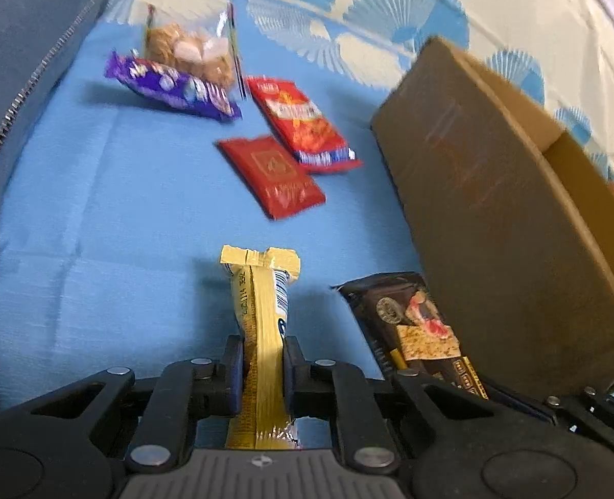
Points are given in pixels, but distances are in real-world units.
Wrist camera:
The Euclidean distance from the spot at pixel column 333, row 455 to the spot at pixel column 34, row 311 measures 6 in.
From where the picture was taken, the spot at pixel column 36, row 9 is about 6 in away.
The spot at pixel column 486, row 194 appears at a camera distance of 10 in.
